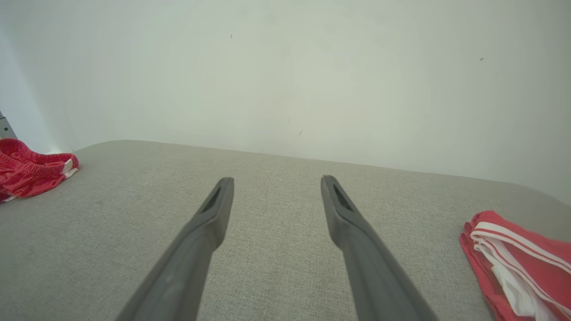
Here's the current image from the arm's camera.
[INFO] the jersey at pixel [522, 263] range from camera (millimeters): 194
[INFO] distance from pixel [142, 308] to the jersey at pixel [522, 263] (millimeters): 299
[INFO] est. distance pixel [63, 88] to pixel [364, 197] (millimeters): 1119
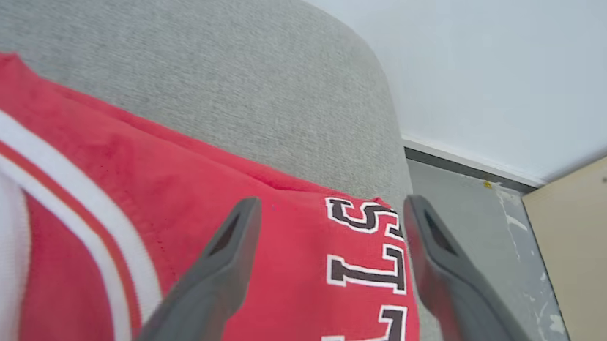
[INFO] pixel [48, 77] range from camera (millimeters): 181
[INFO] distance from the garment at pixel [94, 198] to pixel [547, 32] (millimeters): 621
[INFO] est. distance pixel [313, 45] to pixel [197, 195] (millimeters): 203
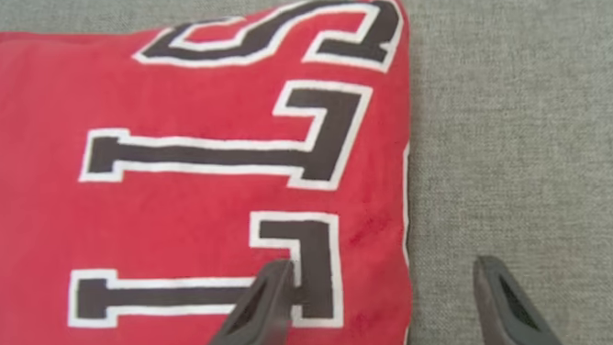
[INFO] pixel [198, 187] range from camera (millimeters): 115
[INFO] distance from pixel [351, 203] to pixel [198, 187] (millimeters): 37
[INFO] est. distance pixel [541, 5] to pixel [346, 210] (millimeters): 99
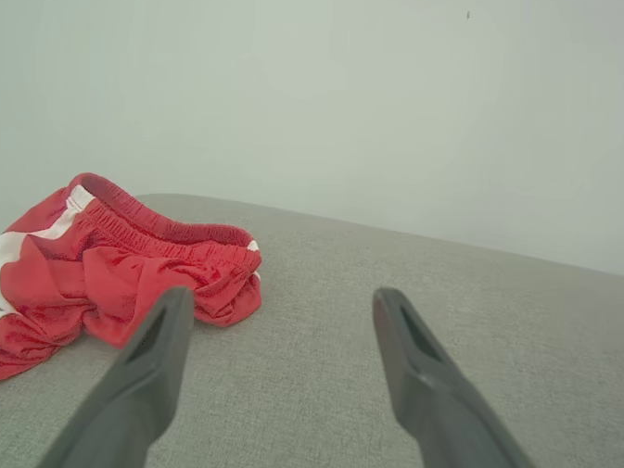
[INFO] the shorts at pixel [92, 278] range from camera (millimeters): 268
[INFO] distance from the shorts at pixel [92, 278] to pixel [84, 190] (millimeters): 84
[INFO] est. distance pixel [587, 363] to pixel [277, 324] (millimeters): 222
